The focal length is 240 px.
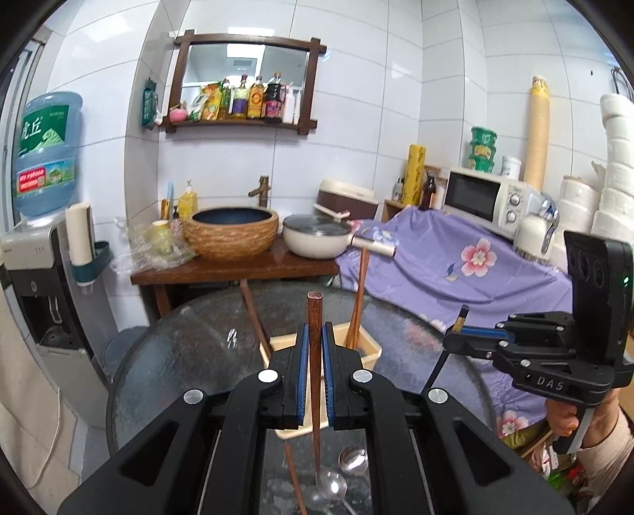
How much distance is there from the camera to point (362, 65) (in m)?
1.023

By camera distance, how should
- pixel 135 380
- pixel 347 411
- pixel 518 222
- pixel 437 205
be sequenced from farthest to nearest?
pixel 437 205, pixel 518 222, pixel 135 380, pixel 347 411

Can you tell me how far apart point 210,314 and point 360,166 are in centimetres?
113.1

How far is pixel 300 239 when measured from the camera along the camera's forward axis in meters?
0.905

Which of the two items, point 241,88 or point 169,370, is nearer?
point 169,370

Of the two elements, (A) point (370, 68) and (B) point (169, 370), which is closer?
(B) point (169, 370)

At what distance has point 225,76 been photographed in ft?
2.819

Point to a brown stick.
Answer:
(295,479)

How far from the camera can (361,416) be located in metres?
0.065

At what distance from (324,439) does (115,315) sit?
98.2 centimetres

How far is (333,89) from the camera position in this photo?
1.055 meters

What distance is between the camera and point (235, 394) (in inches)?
2.72

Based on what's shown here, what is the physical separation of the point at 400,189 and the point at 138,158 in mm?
1376

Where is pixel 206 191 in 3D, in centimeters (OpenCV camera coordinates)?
(-54.5, -37.3, 107.9)

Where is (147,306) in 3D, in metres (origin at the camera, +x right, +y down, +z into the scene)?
(-0.696, 0.165, 0.817)

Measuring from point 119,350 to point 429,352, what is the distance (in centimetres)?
103.0

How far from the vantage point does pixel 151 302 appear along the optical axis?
854mm

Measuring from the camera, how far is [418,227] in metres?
1.131
